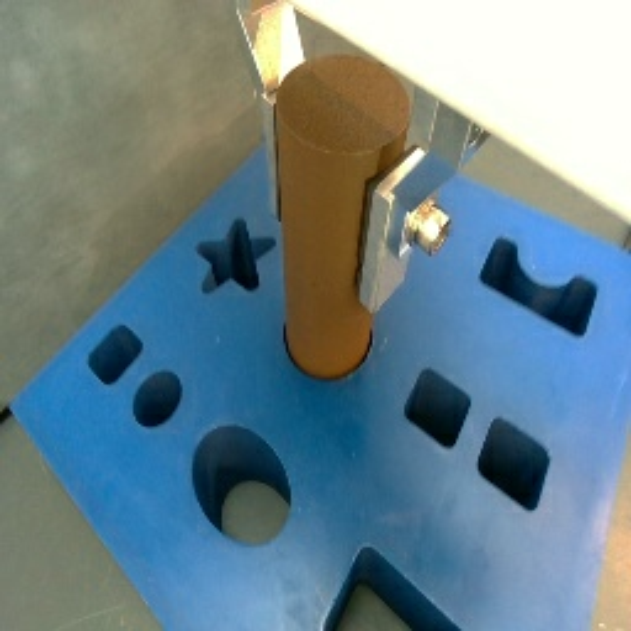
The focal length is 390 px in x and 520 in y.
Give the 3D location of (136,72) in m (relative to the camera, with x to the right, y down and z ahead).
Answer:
(-0.124, -0.133, 0.276)

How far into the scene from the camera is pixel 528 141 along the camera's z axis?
66mm

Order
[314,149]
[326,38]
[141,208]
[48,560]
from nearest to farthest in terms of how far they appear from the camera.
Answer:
[314,149] → [48,560] → [141,208] → [326,38]

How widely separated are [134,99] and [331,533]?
25.9 cm

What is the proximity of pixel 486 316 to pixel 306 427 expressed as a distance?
3.75 inches

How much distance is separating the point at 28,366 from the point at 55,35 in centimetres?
16.2

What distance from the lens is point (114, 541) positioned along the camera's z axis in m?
0.146

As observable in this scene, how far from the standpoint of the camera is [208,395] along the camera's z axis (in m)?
0.174

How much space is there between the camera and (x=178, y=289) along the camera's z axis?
206mm

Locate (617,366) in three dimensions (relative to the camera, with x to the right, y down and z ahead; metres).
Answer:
(0.135, 0.016, 0.167)

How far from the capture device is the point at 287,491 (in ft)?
0.560

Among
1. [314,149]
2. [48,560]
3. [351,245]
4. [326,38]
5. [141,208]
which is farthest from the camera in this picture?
[326,38]

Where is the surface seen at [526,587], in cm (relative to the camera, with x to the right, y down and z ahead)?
(7.4, 6.9, 12.9)

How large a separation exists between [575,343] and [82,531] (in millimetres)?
251

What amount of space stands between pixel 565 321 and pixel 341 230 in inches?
5.91

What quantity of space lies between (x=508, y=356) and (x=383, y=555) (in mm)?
89

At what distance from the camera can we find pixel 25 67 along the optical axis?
24.2 centimetres

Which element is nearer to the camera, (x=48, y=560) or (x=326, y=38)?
(x=48, y=560)

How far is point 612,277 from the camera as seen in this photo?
0.624 feet

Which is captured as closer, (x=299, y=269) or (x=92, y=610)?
(x=299, y=269)

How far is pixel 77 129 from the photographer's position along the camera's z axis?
10.11 inches

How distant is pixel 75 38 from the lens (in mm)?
256

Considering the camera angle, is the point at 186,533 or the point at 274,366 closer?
the point at 186,533
